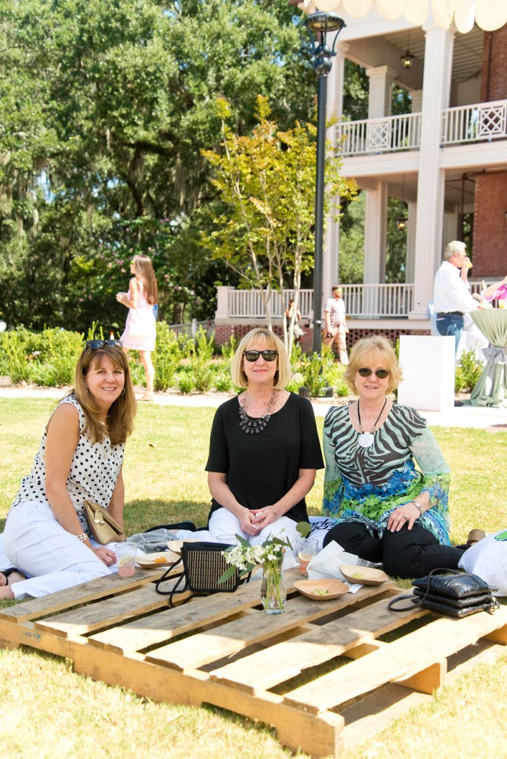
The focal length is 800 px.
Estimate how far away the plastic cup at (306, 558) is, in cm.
418.0
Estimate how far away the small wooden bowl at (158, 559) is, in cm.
380.7
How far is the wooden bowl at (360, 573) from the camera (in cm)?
359.6
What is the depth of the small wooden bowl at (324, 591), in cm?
341.0
